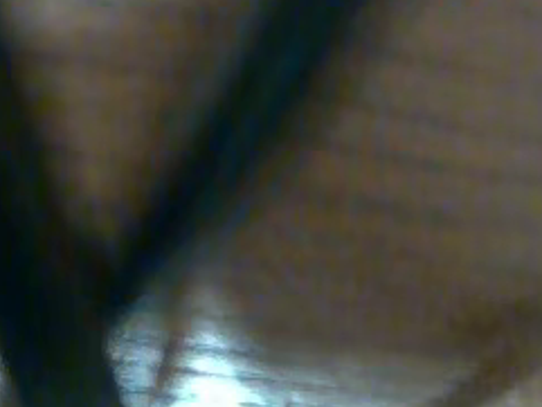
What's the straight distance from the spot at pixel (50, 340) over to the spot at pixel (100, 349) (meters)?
Approximately 0.006 meters.
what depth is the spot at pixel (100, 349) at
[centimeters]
8.9 centimeters.
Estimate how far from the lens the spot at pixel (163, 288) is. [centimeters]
It's roughly 8.9 centimeters from the lens.
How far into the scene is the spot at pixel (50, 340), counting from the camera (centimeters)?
Roughly 8.8 centimeters from the viewpoint.
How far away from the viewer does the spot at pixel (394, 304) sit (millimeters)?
Roughly 90 millimeters.
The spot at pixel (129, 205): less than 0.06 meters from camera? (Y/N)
N
